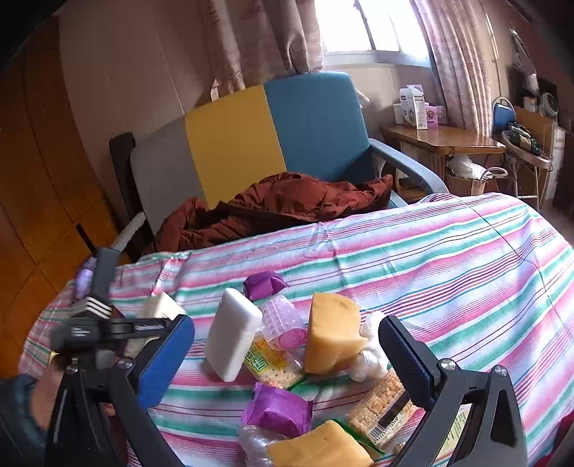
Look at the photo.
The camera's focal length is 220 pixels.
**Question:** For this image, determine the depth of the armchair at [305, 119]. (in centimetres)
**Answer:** 77.9cm.

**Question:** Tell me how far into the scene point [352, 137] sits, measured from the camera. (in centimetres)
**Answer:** 80.4cm.

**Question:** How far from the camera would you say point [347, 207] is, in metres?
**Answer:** 0.484m.

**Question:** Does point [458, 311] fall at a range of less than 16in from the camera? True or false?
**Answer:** True.

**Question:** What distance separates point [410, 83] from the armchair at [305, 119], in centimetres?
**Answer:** 80.2cm.

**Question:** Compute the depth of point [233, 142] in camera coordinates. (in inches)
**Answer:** 32.4in.

